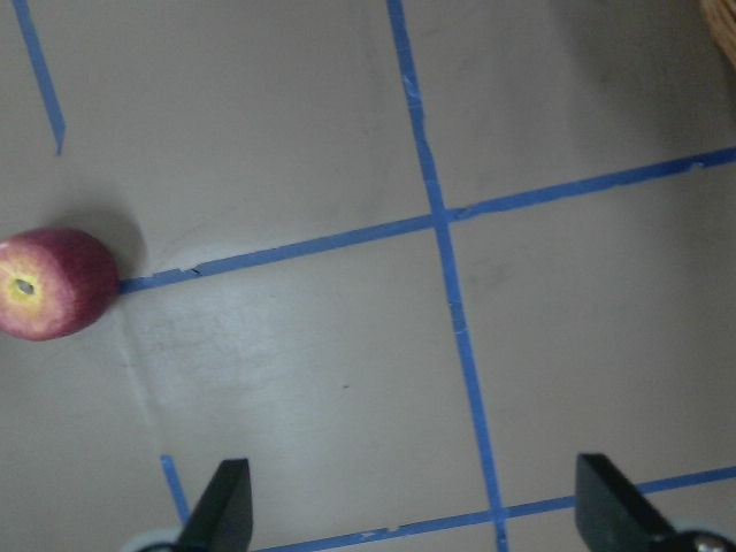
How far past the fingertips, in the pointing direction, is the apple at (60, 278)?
The apple at (60, 278) is 17.1 centimeters ahead.
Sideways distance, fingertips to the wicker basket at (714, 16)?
17.1 centimeters to the right, more or less.
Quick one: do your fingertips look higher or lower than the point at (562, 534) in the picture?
The fingertips are higher in the picture.
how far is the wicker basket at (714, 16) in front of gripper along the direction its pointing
About 14.5 centimeters along the axis.
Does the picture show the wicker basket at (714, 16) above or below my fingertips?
The wicker basket at (714, 16) appears above the fingertips in the picture.
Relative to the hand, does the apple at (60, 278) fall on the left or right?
Hmm, left.
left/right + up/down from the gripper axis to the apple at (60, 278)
It's 20.4 centimeters to the left and 3.9 centimeters up.
